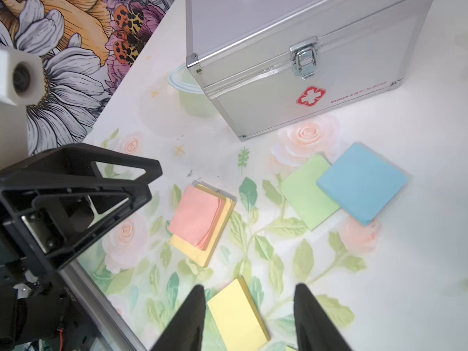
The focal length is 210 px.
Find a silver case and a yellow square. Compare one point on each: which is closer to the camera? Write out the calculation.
Silver case: pixel (364, 16), depth ≈ 21.5 cm
Yellow square: pixel (234, 312), depth ≈ 28.6 cm
Compare the depths: 21.5 < 28.6
Closer to the camera: silver case
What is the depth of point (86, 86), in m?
0.559
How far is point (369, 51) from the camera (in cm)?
25.2
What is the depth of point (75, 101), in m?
0.548
